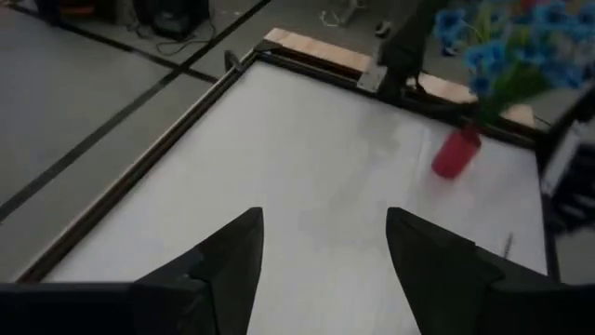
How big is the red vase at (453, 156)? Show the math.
Real span ≈ 12.1 cm
Edges: (439, 175), (475, 128)
Span in pixels = √((475 - 439)² + (175 - 128)²) = 59 px
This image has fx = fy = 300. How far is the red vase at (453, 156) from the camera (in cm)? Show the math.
Depth = focal length · real span / span in pixels = 300 · 12.1 / 59 = 61.5 cm
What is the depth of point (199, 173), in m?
0.585
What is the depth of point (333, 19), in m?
2.892
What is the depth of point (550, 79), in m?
0.420
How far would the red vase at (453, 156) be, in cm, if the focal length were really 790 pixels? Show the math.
Depth = focal length · real span / span in pixels = 790 · 12.1 / 59 = 162.0 cm
